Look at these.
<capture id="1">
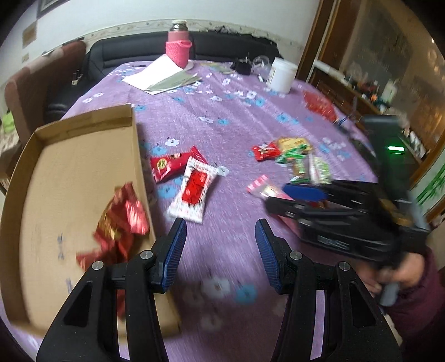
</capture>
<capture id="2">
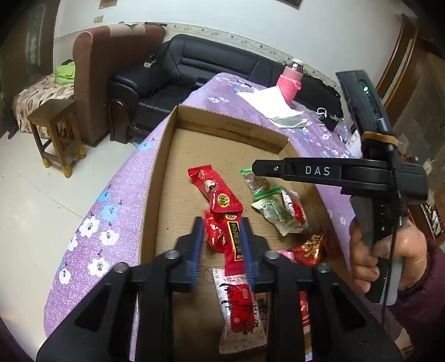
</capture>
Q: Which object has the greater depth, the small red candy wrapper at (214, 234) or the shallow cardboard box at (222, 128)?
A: The shallow cardboard box.
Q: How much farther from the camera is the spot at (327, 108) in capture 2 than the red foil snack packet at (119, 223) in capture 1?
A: 121.4 centimeters.
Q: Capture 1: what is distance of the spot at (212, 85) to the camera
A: 41.6 centimeters.
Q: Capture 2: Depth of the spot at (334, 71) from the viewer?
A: 122.7 centimeters.
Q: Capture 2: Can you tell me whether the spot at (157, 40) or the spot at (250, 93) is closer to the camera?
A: The spot at (250, 93).
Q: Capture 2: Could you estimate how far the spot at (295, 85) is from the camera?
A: 47.2 centimeters.
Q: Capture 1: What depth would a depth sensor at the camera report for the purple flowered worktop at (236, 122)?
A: 31.0 centimeters.
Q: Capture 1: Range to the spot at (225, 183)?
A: 21.7 centimeters.
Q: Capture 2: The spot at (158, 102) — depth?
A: 102.0 centimeters.
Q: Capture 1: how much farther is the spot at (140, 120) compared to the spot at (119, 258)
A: 14.8 centimeters.
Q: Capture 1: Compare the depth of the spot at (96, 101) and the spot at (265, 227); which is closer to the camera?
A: The spot at (265, 227).
